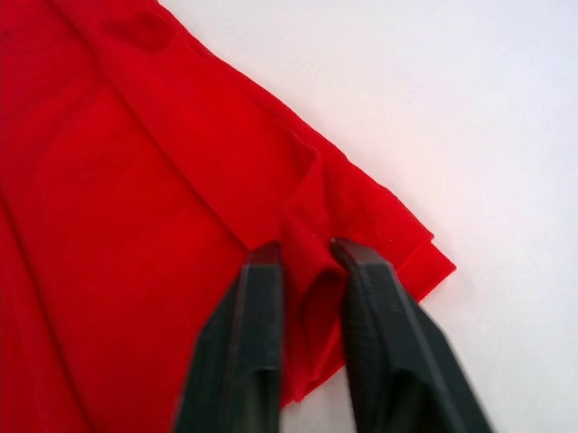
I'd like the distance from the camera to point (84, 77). 7.6 in
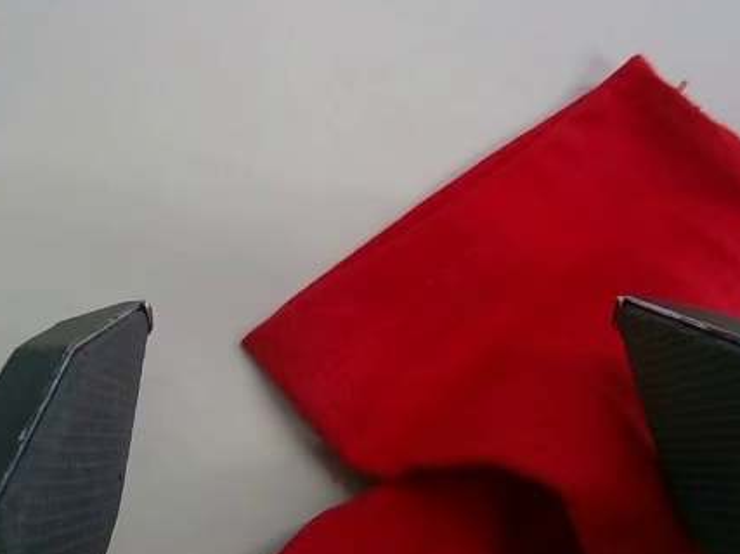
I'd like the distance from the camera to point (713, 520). 3.2 in
